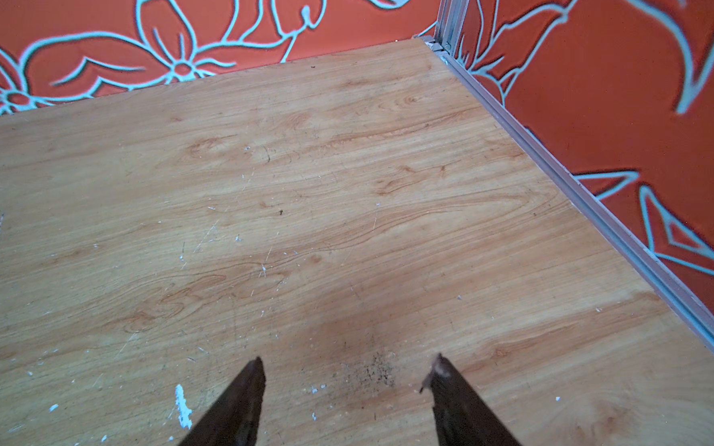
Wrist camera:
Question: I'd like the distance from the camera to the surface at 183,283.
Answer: It's 23.1cm away.

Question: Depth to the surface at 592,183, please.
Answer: Roughly 34.0cm.

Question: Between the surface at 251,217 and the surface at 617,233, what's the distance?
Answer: 40.3cm or so.

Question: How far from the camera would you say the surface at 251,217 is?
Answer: About 26.7cm from the camera.

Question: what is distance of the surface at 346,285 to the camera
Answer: The camera is 23.1cm from the surface at 346,285.

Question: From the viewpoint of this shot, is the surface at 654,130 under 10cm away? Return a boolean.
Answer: False

